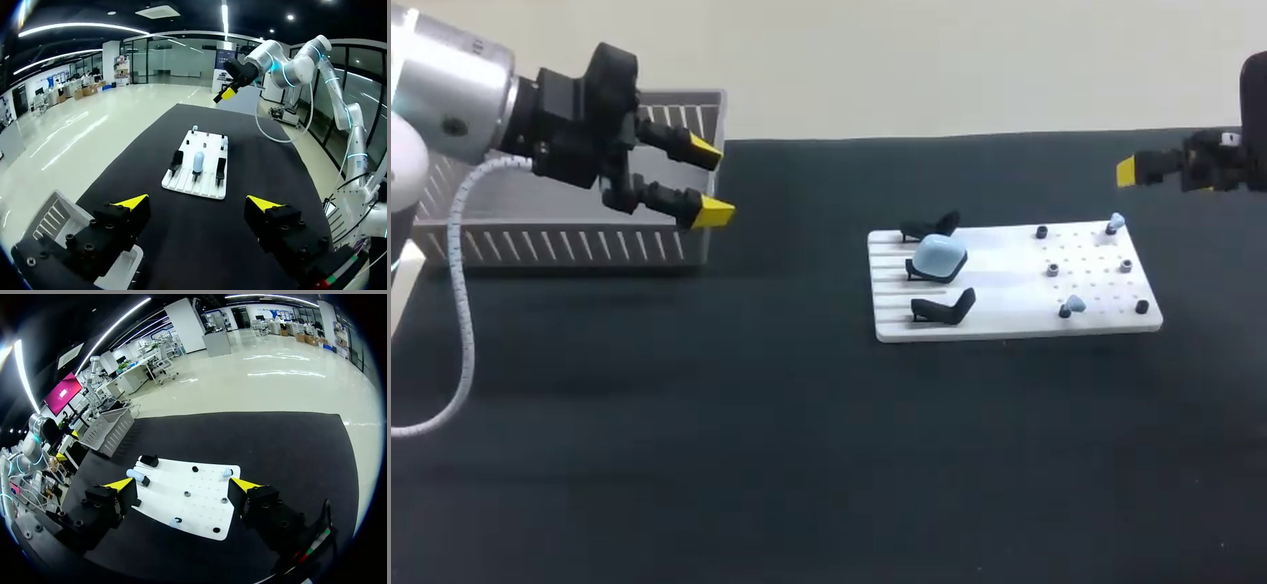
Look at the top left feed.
the case at <199, 161> distance from viewpoint ... 0.35 m
depth offset pixel <310, 201> relative to pixel <165, 244> ... 0.07 m
lens-to-pixel <259, 54> distance ... 0.39 m
farther one between pixel <130, 85> and pixel <309, 107> ... pixel <130, 85>
farther one between pixel <148, 255> and pixel <168, 50> ... pixel <168, 50>
measured distance pixel <310, 201> to the case at <199, 161> ... 0.35 m
pixel <165, 244> → pixel <130, 85> length ... 5.94 m
